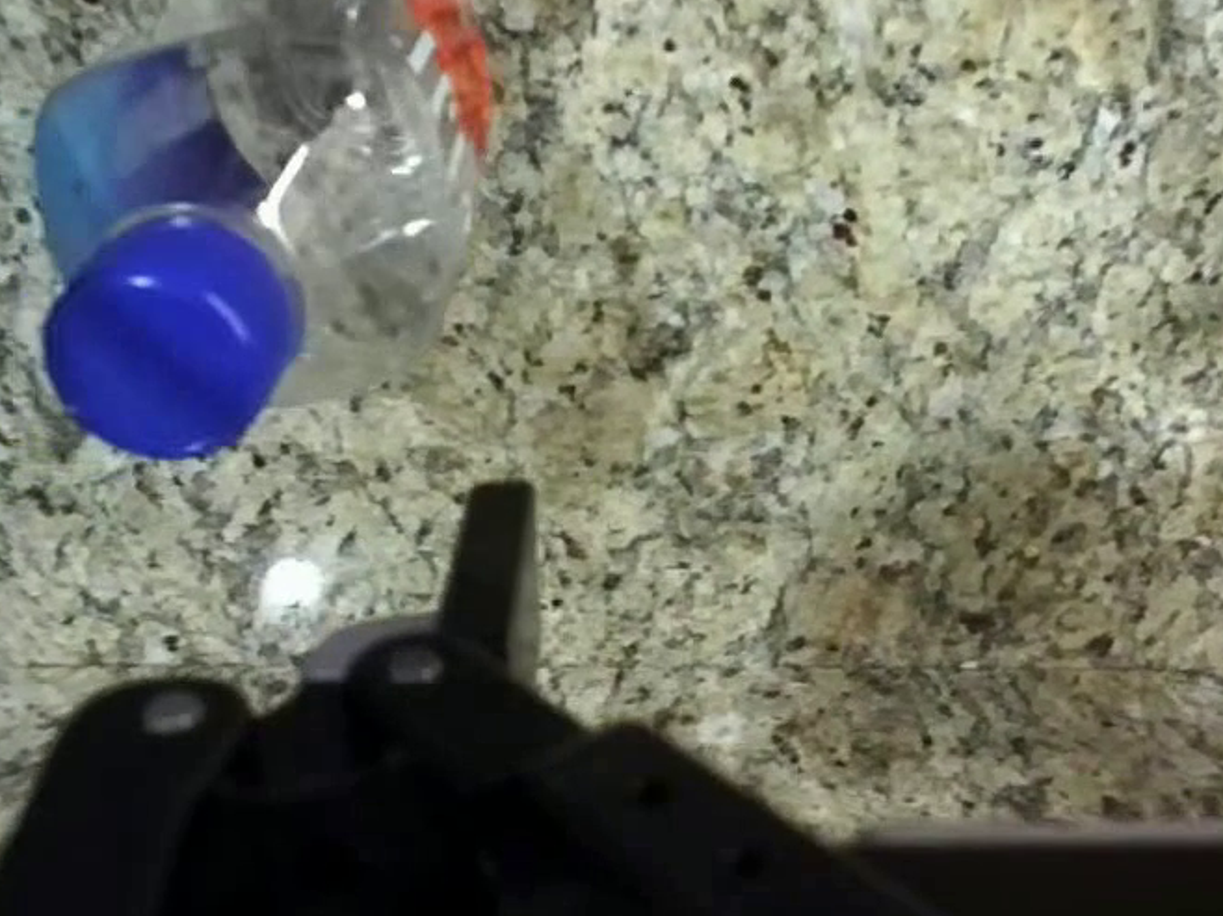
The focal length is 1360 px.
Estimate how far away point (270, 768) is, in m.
0.110
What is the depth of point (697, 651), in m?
0.425
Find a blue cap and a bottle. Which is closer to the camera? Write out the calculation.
Blue cap: at (170, 333), depth ~ 17.8 cm
Bottle: at (259, 153), depth ~ 20.8 cm
Compare the depths: 17.8 < 20.8
Closer to the camera: blue cap
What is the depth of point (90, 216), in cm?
20.8
